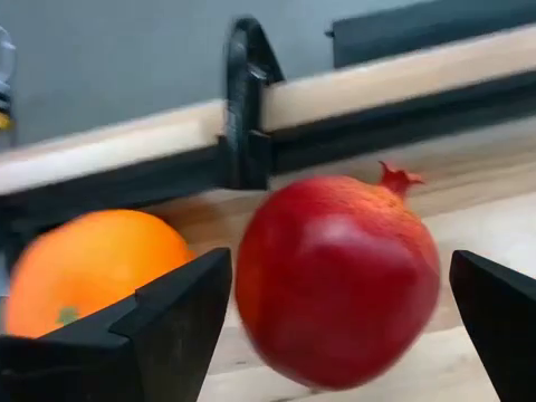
If someone said the fruit at (336, 292) is to the right of the orange at (84, 268) in this photo, would they be wrong? no
To wedge a folded napkin into the gap between the orange at (84, 268) and the fruit at (336, 292), which side of the orange at (84, 268) should it go against, from the camera's view: right or left? right
